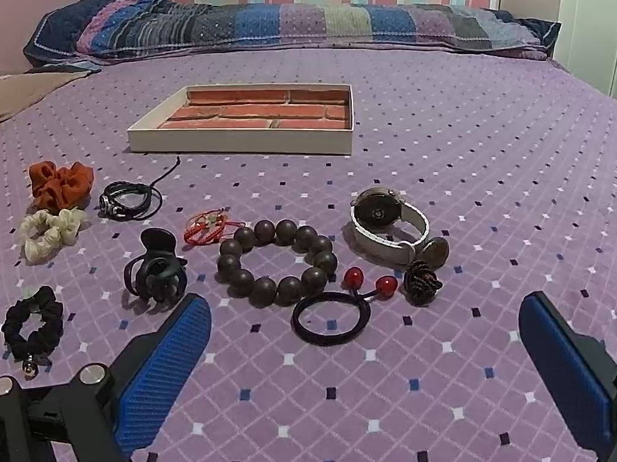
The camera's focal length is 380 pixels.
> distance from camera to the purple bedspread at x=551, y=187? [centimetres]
44.7 cm
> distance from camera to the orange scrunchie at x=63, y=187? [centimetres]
31.2 cm
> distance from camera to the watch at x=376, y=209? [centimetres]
34.5 cm
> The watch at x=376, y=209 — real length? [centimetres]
9.9 cm
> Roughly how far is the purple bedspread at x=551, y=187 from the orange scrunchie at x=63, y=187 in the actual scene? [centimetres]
58.7 cm
